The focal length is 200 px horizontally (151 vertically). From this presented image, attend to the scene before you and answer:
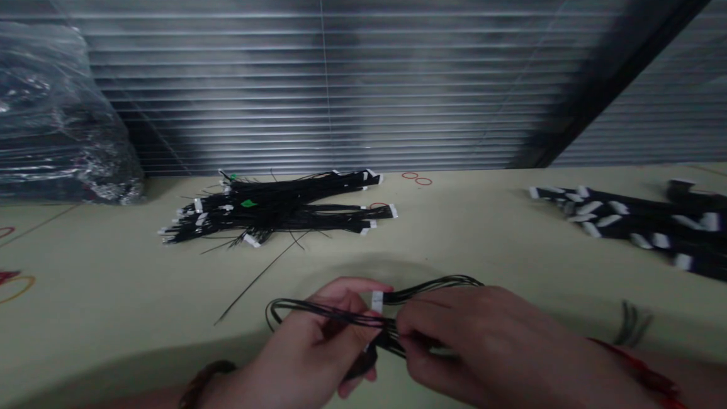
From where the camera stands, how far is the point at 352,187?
41.0cm

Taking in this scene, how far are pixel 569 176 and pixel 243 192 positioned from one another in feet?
2.417

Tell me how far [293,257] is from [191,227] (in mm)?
173

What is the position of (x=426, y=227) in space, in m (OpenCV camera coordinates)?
(0.097, 0.048, 0.330)

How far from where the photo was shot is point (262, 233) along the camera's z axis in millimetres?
280

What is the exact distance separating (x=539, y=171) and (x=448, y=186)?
283mm

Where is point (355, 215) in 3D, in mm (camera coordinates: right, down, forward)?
(-14, 24, 328)

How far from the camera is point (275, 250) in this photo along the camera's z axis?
0.869 feet

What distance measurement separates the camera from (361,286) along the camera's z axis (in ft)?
0.552

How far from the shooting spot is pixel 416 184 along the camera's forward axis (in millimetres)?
459

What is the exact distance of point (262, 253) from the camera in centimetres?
25.9

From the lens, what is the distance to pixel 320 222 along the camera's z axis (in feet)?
1.034

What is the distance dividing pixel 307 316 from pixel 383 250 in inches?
6.17

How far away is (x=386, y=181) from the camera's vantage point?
0.458 meters

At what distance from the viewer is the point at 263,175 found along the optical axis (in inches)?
17.96

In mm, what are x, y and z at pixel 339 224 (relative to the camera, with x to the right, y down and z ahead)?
(-40, 42, 316)
